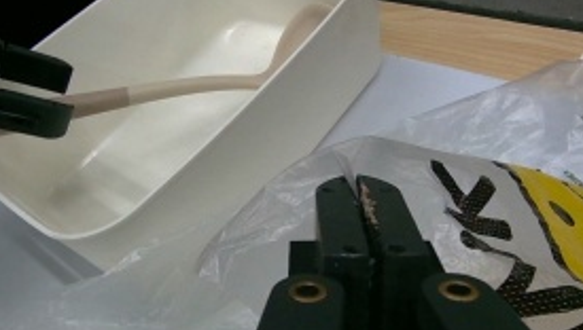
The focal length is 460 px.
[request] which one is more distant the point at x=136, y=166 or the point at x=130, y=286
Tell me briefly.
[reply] Probably the point at x=136, y=166.
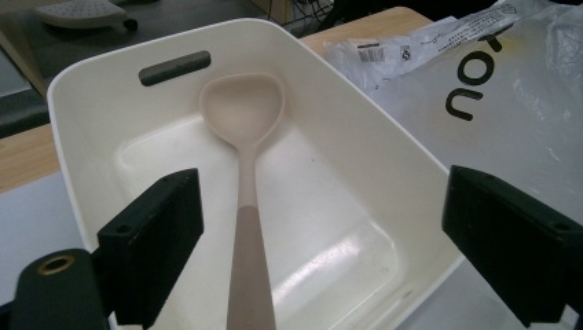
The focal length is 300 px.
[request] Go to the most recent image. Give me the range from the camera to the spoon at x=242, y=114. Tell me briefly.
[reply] Looks like 31.7 cm.
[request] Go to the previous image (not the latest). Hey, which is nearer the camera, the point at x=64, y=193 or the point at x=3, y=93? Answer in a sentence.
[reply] The point at x=3, y=93 is nearer.
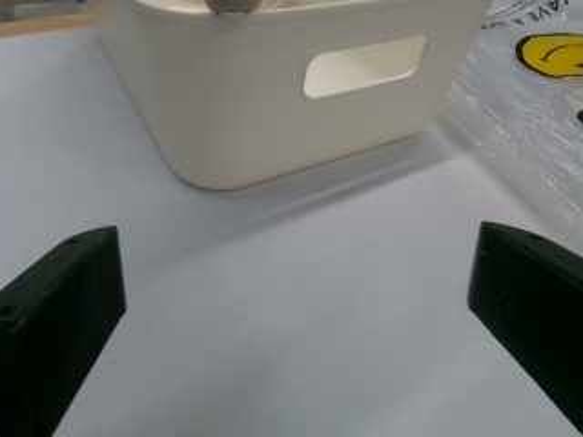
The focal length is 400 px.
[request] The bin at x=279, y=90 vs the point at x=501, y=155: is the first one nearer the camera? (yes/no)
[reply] yes
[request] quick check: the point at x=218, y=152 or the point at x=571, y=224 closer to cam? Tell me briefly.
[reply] The point at x=218, y=152, by the look of it.
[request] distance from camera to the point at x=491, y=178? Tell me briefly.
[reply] Looks like 24.6 cm.
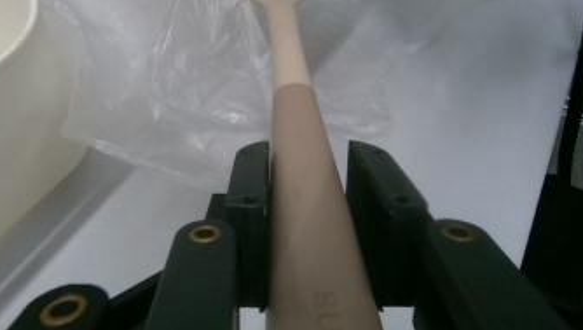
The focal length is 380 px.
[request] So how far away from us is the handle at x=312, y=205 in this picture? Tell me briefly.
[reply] Around 8.9 cm.
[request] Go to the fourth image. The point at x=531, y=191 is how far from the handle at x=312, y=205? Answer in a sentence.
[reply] I'd say 21.1 cm.
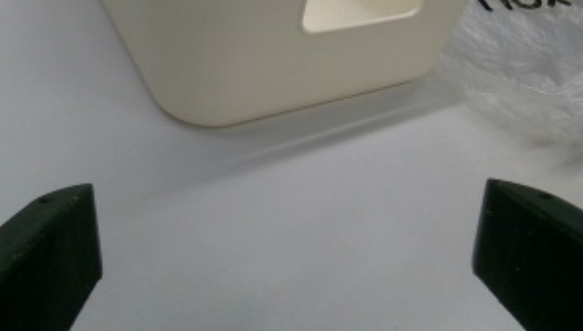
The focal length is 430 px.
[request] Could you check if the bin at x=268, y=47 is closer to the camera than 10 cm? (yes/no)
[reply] no
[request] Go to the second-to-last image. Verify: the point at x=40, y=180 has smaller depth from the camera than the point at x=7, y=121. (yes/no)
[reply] no
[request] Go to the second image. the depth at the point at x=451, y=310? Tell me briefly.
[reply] About 23.3 cm.
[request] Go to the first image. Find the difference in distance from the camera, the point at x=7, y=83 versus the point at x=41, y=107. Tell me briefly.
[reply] 6.1 cm farther.
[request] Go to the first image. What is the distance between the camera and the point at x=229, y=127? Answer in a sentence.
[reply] It's roughly 24.0 cm from the lens.
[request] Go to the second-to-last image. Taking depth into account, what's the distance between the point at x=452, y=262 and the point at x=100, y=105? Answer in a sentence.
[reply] They're about 21.3 cm apart.
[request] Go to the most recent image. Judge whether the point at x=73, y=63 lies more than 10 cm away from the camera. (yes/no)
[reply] yes
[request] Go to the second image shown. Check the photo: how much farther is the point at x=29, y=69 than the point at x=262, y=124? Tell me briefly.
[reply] Something like 76.3 cm.
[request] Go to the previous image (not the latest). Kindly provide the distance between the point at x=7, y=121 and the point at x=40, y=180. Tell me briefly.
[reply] Estimated: 4.8 cm.
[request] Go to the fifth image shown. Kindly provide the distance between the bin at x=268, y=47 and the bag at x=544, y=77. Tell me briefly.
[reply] About 21.2 cm.
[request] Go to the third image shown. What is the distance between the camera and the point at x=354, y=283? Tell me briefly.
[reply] Roughly 18.4 cm from the viewpoint.
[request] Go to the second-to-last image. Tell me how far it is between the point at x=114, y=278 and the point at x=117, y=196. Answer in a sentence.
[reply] I get 4.5 cm.
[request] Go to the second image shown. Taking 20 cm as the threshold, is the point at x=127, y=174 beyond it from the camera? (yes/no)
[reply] yes
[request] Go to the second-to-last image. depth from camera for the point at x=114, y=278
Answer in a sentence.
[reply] It's roughly 18.8 cm from the lens.
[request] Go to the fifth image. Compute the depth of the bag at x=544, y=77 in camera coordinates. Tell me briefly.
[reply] 30.5 cm from the camera.
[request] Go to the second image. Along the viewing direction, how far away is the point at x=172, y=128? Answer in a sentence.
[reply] I'd estimate 31.9 cm.
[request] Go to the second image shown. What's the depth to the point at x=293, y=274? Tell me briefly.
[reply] Looks like 24.0 cm.
